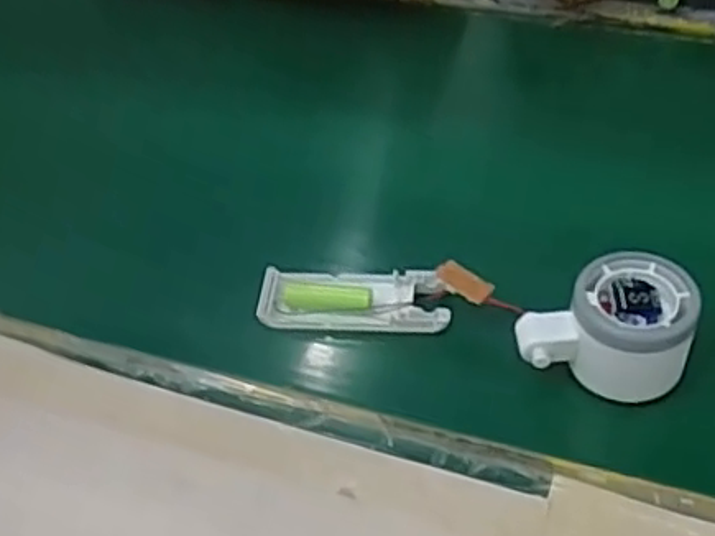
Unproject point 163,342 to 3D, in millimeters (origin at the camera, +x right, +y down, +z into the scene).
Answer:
(-243, 94, 1157)

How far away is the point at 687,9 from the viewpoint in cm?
70.0

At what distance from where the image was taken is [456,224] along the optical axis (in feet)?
3.611

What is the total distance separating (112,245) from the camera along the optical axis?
114.1 centimetres

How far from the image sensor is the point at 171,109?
104.5 cm

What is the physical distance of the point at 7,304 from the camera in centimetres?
115.7

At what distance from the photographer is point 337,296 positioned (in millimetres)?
511

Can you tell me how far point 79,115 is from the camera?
104.9 cm

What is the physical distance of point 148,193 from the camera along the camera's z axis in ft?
3.616

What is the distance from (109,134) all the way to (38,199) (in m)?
0.148

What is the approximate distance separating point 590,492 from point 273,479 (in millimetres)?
144

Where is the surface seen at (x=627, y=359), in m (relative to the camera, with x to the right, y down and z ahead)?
(0.133, 0.045, 0.455)

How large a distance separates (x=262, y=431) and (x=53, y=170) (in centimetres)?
76.1

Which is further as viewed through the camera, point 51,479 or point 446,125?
point 446,125

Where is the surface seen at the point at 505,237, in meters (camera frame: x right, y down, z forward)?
(0.171, -0.035, 1.070)

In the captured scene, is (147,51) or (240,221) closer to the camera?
(147,51)

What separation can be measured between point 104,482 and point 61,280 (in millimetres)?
785

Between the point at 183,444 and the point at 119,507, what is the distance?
40mm

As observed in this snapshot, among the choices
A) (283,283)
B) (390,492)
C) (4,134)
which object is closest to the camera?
(390,492)

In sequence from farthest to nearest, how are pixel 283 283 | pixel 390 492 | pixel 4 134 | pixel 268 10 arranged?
1. pixel 4 134
2. pixel 268 10
3. pixel 283 283
4. pixel 390 492

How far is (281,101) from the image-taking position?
106.4cm

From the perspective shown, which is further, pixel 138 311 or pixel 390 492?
pixel 138 311

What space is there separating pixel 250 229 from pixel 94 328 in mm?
231
